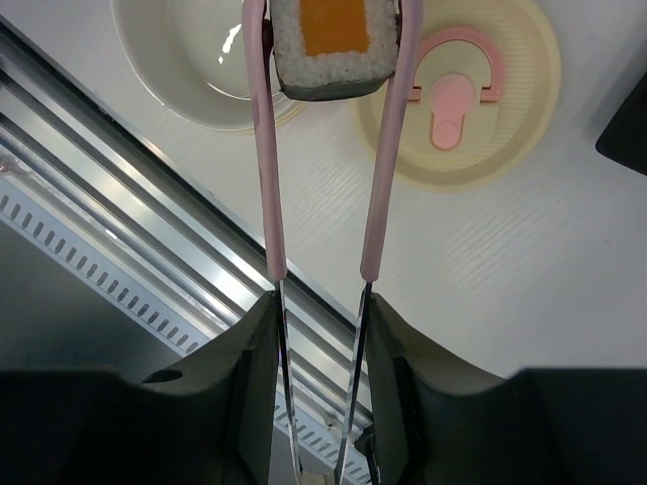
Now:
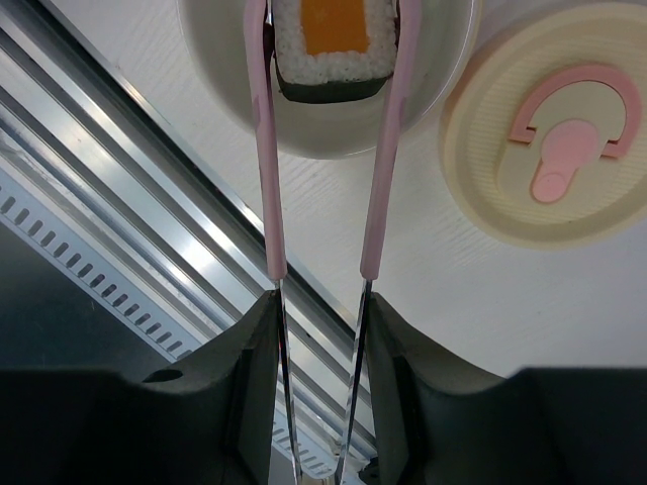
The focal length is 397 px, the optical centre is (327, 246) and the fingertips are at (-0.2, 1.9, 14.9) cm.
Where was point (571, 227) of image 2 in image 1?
[477, 169]
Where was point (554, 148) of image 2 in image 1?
[439, 100]
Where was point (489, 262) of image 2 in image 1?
[424, 215]
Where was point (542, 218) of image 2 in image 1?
[451, 165]
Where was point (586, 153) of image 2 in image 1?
[467, 100]
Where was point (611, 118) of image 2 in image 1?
[478, 68]
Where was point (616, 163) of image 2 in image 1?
[495, 105]
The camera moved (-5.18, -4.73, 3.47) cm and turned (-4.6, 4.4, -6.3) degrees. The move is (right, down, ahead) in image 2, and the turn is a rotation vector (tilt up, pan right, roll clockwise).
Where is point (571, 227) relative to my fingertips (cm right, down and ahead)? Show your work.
In image 1: (477, 169)
Lens distortion: small
Corrected for the turn = (477, 169) rotated by (4.6, -4.4, 6.3) degrees = (454, 153)
Shift in x = 454 - 571 = -117 px
Pixels from centre = 454 - 327 = 127 px
Depth = (focal length × move right - pixels from centre × move ahead) / shift = (397 × (-5.18) - 127 × 3.47) / (-117) = (-2056.46 - 440.69) / (-117) = -2497.15 / (-117) = 21.3 cm
Right of the camera = (x - centre x) × depth / focal length = (571 - 327) × 21.3 / 397 = 13.1 cm
Down from the camera = (y - centre y) × depth / focal length = (227 - 246) × 21.3 / 397 = -1.0 cm
Offset = (right, down, depth) - fingertips = (13.1, -1.0, 21.3) - (-0.2, 1.9, 14.9) = (13.3, -2.9, 6.4) cm
Would closing now pinch that exact spot? no
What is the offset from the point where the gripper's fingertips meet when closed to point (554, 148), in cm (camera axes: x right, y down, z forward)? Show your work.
In image 1: (439, 100)
Lens distortion: small
Corrected for the turn = (439, 100) rotated by (4.6, -4.4, 6.3) degrees = (427, 78)
Shift in x = 427 - 554 = -127 px
Pixels from centre = 427 - 327 = 100 px
Depth = (focal length × move right - pixels from centre × move ahead) / shift = (397 × (-5.18) - 100 × 3.47) / (-127) = (-2056.46 - 347) / (-127) = -2403.46 / (-127) = 18.9 cm
Right of the camera ≈ 10.9 cm
Down from the camera ≈ -4.8 cm
Offset = (right, down, depth) - fingertips = (10.9, -4.8, 18.9) - (-0.2, 1.9, 14.9) = (11.1, -6.7, 4.0) cm
Would closing now pinch that exact spot? no
